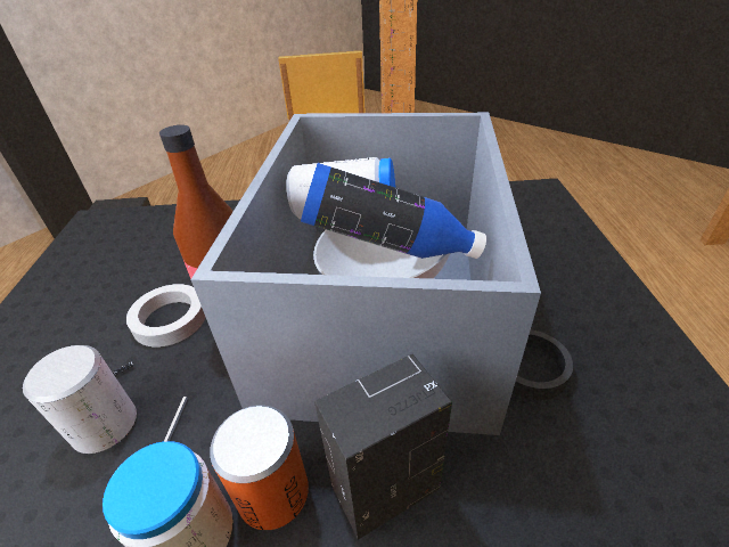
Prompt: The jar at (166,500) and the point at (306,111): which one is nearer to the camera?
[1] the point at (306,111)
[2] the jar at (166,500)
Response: [2]

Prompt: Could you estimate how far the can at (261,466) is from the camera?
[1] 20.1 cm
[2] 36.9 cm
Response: [2]

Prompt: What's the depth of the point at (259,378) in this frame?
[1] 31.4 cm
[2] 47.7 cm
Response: [2]

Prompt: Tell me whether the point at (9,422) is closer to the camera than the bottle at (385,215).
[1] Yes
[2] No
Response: [2]

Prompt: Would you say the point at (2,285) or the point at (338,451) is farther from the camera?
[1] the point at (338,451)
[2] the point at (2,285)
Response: [2]

